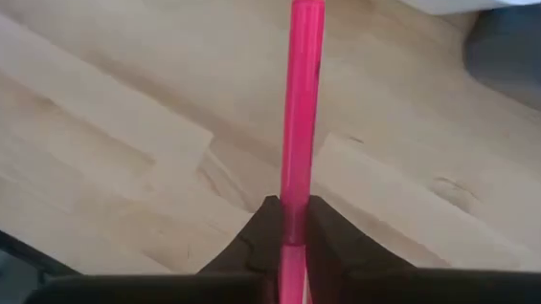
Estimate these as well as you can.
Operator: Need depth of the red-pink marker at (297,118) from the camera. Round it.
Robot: I'd estimate 9 cm.
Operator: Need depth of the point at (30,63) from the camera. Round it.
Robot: I'd estimate 25 cm.
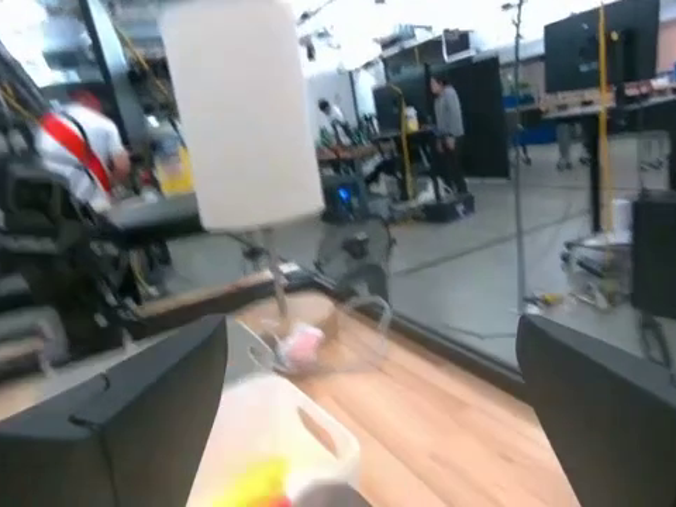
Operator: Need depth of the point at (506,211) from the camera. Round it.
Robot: I'd estimate 458 cm.
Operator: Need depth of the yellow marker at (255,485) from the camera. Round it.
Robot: I'd estimate 35 cm.
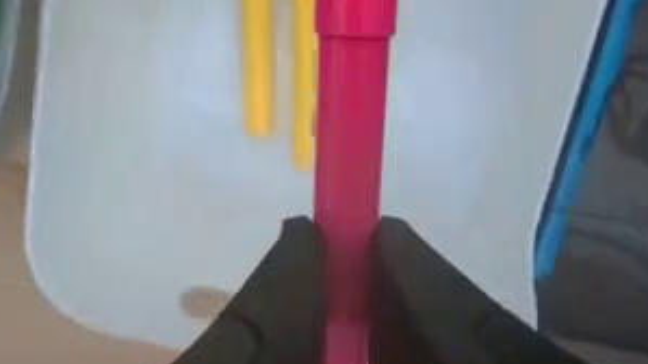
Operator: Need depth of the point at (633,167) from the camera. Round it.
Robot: I'd estimate 25 cm.
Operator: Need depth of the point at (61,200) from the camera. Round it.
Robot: I'd estimate 19 cm.
